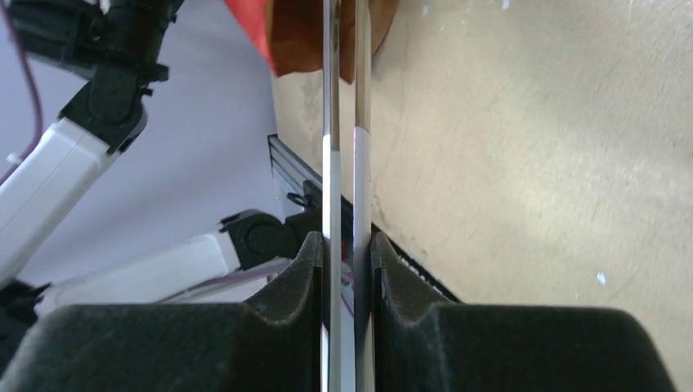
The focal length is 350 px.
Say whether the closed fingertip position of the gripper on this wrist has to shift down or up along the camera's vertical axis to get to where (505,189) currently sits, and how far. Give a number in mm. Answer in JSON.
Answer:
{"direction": "up", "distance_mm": 24}

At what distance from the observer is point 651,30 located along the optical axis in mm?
146

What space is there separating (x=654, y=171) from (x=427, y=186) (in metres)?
0.167

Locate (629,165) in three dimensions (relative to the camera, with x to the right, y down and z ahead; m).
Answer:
(0.132, -0.017, 0.166)

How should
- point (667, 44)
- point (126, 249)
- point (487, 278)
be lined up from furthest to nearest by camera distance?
point (126, 249)
point (487, 278)
point (667, 44)

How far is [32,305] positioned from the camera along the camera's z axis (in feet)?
1.138

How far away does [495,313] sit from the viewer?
0.034 metres

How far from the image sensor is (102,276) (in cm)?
37.9

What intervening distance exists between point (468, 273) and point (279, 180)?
0.506 meters

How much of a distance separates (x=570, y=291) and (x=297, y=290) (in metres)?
0.196

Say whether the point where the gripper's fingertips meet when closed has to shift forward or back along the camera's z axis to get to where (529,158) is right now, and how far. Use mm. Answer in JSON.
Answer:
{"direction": "forward", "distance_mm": 63}

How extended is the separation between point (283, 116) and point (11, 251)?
39.8 cm

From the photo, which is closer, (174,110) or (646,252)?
(646,252)

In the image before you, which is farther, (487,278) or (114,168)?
(114,168)

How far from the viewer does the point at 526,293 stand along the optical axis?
243 mm

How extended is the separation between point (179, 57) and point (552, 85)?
1.918 feet

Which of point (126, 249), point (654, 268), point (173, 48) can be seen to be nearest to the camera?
point (654, 268)

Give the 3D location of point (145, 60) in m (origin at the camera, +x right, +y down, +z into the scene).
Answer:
(-0.225, -0.152, 0.379)

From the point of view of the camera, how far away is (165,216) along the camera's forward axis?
0.681m

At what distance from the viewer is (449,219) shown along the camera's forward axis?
0.295m

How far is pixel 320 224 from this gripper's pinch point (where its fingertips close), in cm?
32.9

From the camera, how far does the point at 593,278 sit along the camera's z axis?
0.197m

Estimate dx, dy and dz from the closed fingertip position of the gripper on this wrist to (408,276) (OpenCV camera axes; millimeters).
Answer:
(16, 4, -55)

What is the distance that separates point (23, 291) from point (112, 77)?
0.777ft

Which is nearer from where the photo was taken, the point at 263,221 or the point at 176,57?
the point at 263,221

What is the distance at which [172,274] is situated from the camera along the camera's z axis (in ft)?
1.315

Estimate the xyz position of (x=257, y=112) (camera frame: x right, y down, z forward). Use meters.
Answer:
(-0.187, -0.172, 0.685)
